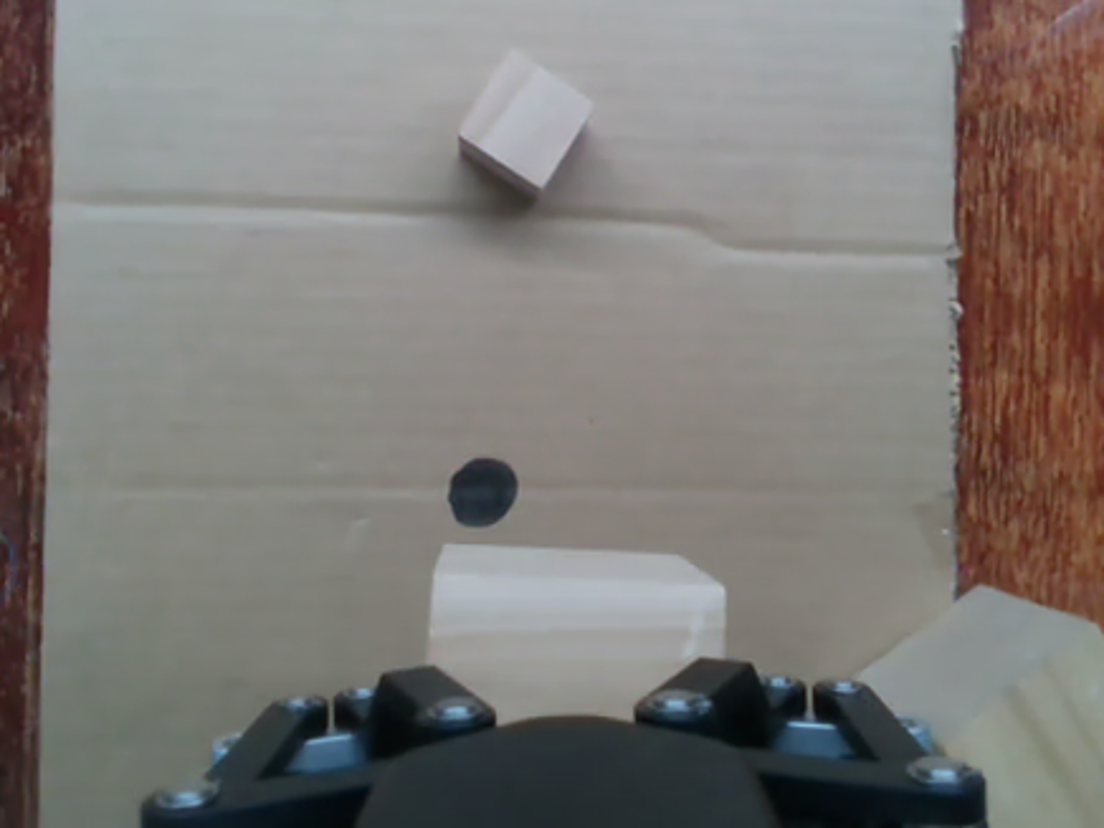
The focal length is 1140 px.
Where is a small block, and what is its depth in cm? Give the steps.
Position in the image: (530, 115)
Edge pixels: (493, 170), (554, 77)
Size in pixels = sqrt((554 - 493)^2 + (170 - 77)^2) = 111 px
True size ≈ 3.3 cm
Distance from the camera = focal length * true size / size in pixels = 1140 * 3.3 / 111 = 33.9 cm
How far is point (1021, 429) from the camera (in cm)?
38.6
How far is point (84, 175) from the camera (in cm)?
35.4
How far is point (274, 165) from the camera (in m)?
0.358
